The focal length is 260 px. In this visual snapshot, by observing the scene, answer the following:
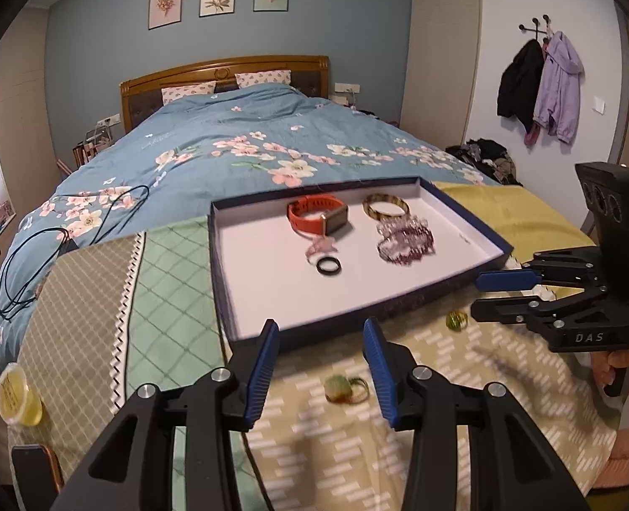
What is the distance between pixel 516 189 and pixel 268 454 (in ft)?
2.16

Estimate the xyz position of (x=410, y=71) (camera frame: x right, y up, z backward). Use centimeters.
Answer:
(94.5, 185.6, -197.6)

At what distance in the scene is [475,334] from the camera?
18.1 centimetres

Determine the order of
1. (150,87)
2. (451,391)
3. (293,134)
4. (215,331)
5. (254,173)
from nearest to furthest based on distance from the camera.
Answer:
(451,391) < (215,331) < (254,173) < (293,134) < (150,87)

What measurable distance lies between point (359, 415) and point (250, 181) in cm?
46.3

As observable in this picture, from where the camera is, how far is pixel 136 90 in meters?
1.40

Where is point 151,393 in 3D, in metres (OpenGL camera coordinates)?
(-0.052, -0.043, -0.061)

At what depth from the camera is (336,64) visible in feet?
6.16

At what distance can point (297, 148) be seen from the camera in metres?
0.80

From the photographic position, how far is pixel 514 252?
0.27 m

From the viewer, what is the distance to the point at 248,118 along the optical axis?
1.16m

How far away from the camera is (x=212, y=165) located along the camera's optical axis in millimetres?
535

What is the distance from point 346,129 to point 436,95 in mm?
1460

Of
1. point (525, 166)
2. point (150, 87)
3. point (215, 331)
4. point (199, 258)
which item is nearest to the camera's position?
point (215, 331)

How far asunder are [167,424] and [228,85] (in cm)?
217.8

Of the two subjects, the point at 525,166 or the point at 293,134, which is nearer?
the point at 293,134

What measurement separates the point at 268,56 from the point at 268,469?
2.35m

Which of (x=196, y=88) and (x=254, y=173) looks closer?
(x=254, y=173)

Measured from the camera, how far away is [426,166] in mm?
747

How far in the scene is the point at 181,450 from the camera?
105 mm

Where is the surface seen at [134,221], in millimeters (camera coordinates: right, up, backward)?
(-348, 67, -411)

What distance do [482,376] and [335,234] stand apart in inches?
7.90
